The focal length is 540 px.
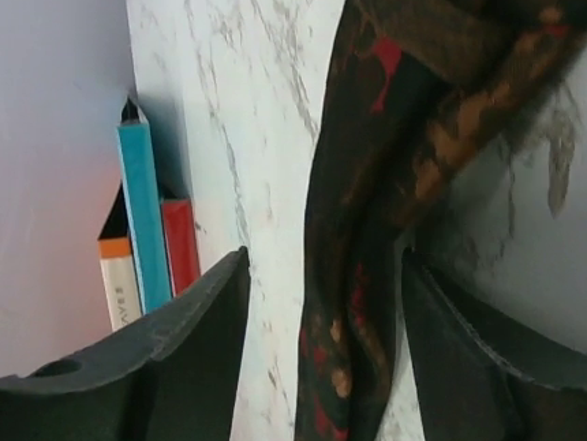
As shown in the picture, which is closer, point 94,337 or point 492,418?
point 492,418

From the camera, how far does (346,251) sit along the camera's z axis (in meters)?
0.141

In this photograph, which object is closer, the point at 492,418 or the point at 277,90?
the point at 492,418

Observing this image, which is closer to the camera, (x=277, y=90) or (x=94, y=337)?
(x=277, y=90)

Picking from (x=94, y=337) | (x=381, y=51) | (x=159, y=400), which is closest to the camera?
(x=159, y=400)

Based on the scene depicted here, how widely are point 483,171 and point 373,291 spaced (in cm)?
4.7

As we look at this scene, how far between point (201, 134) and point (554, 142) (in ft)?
0.829

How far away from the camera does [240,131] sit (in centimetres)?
26.3

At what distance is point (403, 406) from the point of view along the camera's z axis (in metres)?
0.173

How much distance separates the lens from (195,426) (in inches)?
3.62

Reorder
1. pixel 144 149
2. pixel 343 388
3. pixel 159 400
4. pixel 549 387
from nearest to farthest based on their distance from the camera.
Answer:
pixel 549 387, pixel 159 400, pixel 343 388, pixel 144 149

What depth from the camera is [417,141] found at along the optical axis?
0.374 feet

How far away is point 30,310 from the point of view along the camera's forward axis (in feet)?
1.907

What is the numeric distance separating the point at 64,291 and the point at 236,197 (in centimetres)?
38.1

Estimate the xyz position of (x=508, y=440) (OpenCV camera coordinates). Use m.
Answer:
(0.025, 0.026, 0.062)

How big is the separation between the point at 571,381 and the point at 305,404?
14.0 cm

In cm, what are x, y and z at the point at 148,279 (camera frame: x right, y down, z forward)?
(-10.0, 4.0, 38.2)

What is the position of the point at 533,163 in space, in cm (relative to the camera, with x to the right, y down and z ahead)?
(5.0, -1.2, 10.7)

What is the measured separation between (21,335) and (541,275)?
59.2cm

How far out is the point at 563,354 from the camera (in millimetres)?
76

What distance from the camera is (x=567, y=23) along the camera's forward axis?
8.7cm

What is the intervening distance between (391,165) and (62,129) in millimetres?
489

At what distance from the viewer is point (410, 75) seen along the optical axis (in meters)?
0.107
